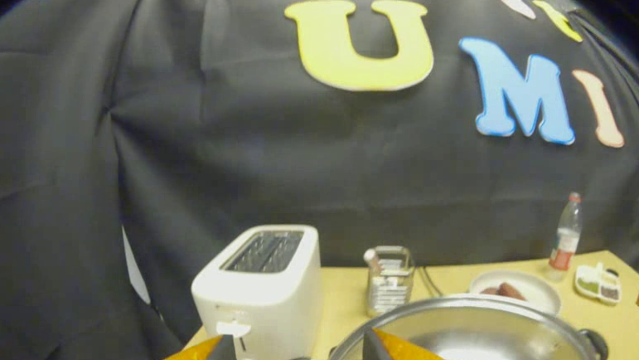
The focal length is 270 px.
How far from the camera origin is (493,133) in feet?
1.81

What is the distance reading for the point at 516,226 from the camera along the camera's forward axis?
0.55m

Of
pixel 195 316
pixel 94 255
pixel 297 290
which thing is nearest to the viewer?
pixel 297 290

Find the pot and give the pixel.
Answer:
(506, 336)

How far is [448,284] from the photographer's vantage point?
0.48 m

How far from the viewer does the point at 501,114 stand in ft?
1.78

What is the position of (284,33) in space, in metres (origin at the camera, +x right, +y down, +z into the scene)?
(-0.068, -0.399, 0.536)

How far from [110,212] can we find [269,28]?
0.65 m

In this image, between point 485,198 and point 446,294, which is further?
point 485,198

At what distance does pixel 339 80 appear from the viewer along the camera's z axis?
0.54 m

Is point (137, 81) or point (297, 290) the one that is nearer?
point (297, 290)

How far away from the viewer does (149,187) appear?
56.9 cm

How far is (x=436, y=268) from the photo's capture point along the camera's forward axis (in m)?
0.55

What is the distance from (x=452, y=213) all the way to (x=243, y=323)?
1.741ft

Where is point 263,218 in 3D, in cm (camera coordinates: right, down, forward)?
(-12.7, 9.9, 59.0)

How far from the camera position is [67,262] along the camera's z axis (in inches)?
13.71

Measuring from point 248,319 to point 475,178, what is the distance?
584 millimetres

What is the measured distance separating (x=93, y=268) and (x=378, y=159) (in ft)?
2.35
